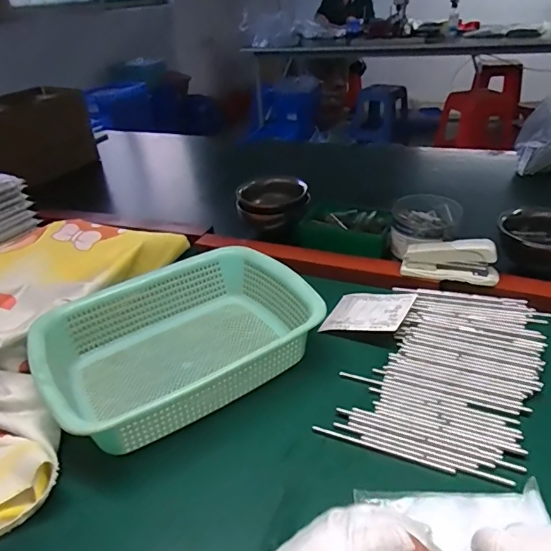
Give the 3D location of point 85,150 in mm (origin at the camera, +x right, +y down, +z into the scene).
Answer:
(-514, -338, 1239)

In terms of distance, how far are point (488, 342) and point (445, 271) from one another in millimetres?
131

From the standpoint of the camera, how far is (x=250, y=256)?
62.1cm

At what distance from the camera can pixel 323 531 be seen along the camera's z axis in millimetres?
315

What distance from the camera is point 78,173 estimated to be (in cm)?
124.7

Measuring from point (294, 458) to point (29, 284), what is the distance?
45.5 cm

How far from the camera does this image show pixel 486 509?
14.81 inches

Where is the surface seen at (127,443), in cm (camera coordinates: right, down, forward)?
(-14.1, 16.1, 43.7)

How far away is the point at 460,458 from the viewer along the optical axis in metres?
0.422

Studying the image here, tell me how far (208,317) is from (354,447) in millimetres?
277

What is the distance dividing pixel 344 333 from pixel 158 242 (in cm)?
33.7

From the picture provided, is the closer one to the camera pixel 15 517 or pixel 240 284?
pixel 15 517

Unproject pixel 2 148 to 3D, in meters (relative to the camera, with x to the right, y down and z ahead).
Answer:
(-0.601, -0.279, 1.008)

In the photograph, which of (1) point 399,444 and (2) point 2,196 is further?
(2) point 2,196

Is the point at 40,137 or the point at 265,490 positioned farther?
the point at 40,137

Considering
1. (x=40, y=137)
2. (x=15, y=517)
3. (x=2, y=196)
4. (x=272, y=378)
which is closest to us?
(x=15, y=517)

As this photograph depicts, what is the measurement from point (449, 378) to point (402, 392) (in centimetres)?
5.3

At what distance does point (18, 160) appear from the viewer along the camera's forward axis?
107.5 cm

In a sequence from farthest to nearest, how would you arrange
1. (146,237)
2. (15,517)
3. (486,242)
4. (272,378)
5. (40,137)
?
(40,137) → (146,237) → (486,242) → (272,378) → (15,517)

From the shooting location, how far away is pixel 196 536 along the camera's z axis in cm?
39.8

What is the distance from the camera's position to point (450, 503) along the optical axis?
38.3 cm

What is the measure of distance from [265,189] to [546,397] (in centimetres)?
57.0

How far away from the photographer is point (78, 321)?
1.835ft
